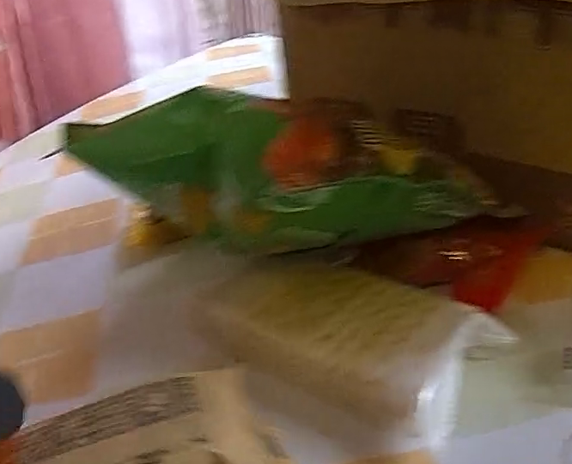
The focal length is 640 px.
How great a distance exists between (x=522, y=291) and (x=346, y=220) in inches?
3.09

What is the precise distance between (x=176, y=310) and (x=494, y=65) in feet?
0.51

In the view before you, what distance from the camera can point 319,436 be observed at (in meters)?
0.19

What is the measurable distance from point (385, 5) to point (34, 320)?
7.81 inches

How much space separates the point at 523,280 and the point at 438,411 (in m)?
0.08

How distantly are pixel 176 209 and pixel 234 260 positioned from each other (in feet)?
0.20

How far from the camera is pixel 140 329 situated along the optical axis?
0.25 metres

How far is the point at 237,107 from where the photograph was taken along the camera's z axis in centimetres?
19.5

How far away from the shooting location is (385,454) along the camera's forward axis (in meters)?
0.18

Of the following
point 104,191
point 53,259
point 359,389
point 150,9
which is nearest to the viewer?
point 359,389

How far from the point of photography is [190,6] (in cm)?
67.5

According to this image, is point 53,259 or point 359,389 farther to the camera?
point 53,259

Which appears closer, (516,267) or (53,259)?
(516,267)

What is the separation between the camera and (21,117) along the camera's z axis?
556 millimetres

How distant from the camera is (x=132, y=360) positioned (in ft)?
0.77

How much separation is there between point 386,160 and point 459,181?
0.140 ft

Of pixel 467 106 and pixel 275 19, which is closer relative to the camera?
pixel 467 106

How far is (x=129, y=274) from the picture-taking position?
28.9 cm

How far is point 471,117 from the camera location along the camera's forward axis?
246 mm

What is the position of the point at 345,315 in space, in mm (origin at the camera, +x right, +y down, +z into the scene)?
(19, 27, 205)

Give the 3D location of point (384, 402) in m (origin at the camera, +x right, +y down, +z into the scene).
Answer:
(0.028, 0.049, 0.177)

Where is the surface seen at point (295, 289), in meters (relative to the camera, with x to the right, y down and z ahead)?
(0.003, 0.020, 0.221)

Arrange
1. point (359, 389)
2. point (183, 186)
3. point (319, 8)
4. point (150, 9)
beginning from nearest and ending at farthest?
1. point (359, 389)
2. point (183, 186)
3. point (319, 8)
4. point (150, 9)
